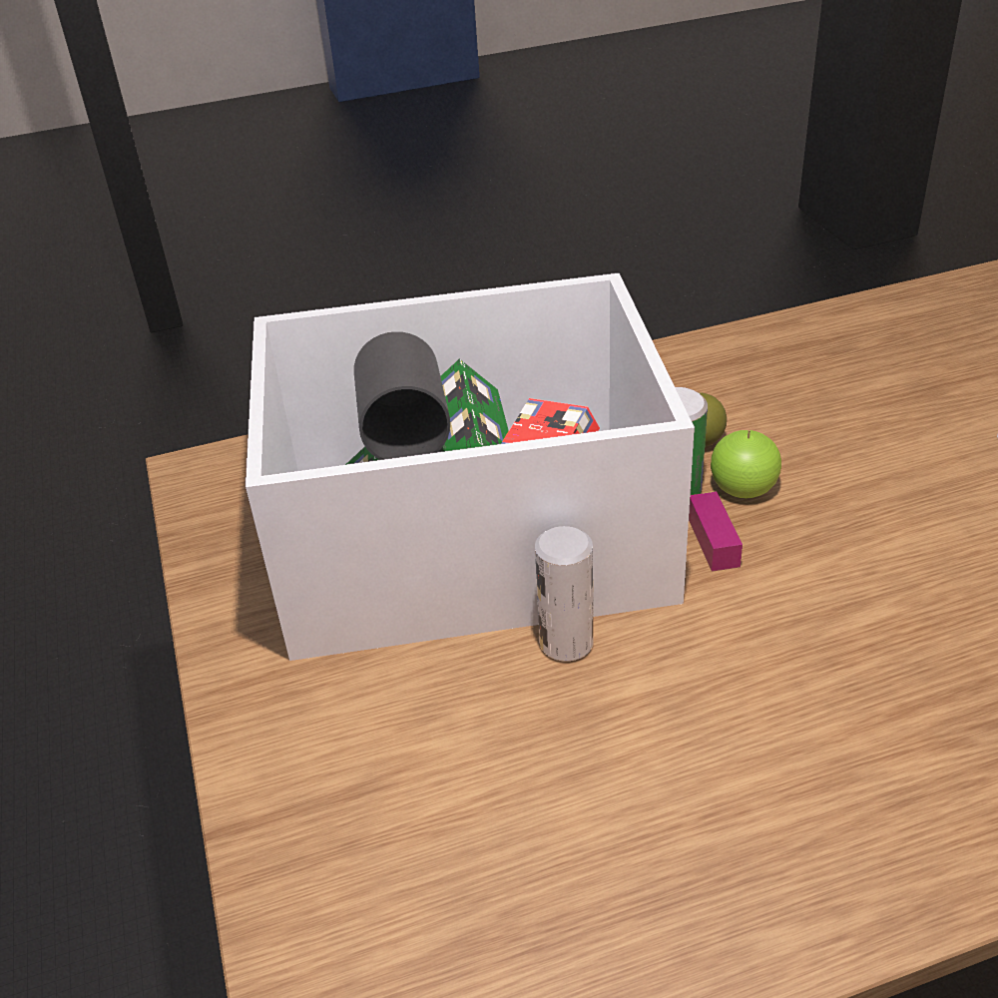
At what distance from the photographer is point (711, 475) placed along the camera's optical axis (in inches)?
51.60

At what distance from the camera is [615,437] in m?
1.007

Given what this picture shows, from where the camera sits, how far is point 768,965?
2.781 feet

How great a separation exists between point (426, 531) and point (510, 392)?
0.315 metres

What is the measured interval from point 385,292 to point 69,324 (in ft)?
2.705

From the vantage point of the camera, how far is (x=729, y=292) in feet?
9.401

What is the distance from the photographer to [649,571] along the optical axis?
43.91 inches

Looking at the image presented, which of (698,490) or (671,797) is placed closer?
(671,797)

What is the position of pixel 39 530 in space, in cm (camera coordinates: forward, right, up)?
(228.0, -92.8, -6.3)

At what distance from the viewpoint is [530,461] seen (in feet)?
3.313

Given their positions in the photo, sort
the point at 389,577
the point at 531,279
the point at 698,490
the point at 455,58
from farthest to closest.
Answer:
the point at 455,58 → the point at 531,279 → the point at 698,490 → the point at 389,577

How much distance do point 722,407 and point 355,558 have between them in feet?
1.664

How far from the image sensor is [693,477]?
1.247 meters

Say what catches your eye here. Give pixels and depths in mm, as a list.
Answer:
- can (565, 593): 1036 mm
- block (715, 531): 1185 mm

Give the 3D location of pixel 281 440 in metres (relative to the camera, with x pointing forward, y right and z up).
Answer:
(1.201, -0.231, 0.062)

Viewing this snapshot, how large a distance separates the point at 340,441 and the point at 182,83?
3.310 m

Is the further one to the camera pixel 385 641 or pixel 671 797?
pixel 385 641

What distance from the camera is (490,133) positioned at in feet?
12.454
